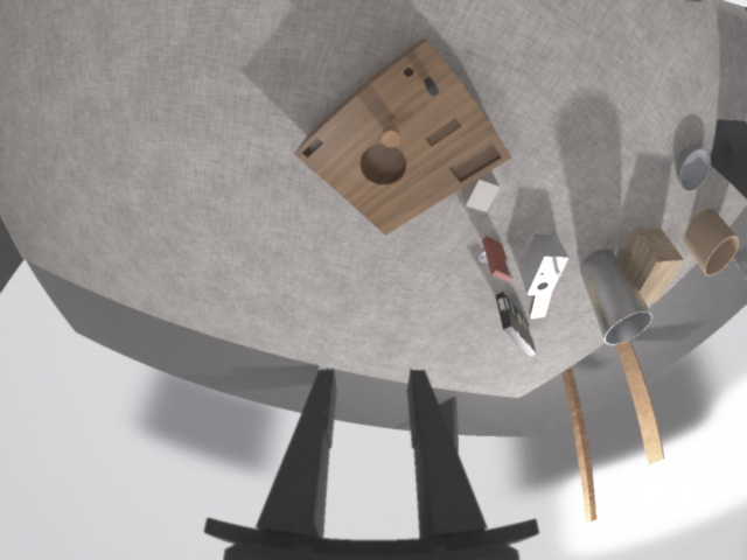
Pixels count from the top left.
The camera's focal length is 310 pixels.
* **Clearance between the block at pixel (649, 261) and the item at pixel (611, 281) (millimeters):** 7
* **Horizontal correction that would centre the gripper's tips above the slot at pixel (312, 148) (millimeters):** 80
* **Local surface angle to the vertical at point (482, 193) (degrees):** 90
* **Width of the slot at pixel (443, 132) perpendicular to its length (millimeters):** 12
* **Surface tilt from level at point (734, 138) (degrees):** 57
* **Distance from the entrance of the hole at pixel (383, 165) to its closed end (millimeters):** 23
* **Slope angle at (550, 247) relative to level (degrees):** 90
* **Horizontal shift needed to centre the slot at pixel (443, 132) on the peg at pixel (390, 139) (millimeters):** 51
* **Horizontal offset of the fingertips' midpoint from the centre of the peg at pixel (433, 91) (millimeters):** 78
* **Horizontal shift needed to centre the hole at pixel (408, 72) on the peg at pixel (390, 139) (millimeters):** 59
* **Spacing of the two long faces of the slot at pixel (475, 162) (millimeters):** 23
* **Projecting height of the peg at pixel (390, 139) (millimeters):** 36
